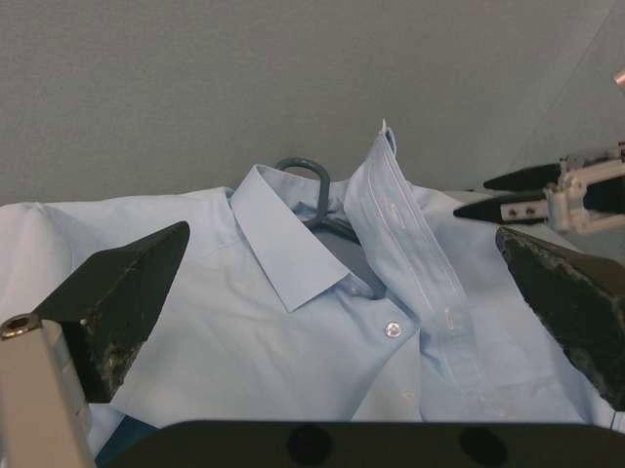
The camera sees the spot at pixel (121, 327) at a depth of 10.5 cm.
